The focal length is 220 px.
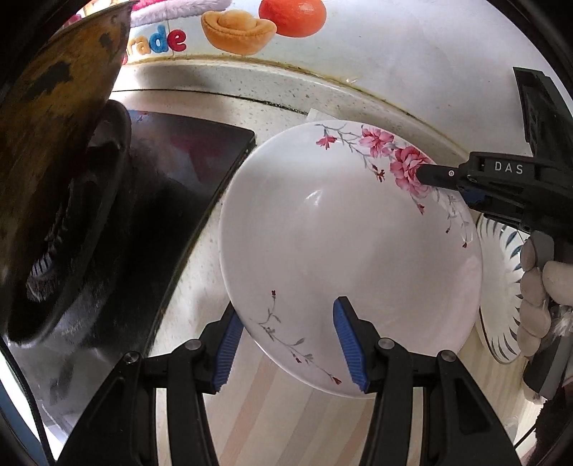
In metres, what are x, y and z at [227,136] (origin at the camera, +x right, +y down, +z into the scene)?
(-0.054, -0.097, 0.178)

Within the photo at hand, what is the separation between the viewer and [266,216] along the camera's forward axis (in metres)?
0.137

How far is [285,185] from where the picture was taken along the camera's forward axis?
143 mm

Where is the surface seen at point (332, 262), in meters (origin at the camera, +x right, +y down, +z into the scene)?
(0.029, 0.013, 0.143)

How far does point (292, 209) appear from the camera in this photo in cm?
14.4

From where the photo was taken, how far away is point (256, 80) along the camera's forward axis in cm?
18.8

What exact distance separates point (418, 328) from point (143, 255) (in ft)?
0.665

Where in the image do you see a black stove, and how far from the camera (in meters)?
(172, 186), 0.154 meters

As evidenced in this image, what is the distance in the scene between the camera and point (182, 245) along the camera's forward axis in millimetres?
140

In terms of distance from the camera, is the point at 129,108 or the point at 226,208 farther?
the point at 129,108

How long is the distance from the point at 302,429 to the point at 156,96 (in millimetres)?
370

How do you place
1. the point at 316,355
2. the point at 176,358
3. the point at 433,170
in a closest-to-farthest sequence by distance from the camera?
1. the point at 176,358
2. the point at 316,355
3. the point at 433,170

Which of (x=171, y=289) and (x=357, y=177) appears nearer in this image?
(x=171, y=289)

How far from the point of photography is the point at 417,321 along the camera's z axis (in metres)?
0.129

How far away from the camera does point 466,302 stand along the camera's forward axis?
12.4 centimetres

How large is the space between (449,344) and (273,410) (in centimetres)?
13.2

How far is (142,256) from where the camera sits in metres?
0.132

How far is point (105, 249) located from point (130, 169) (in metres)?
0.076
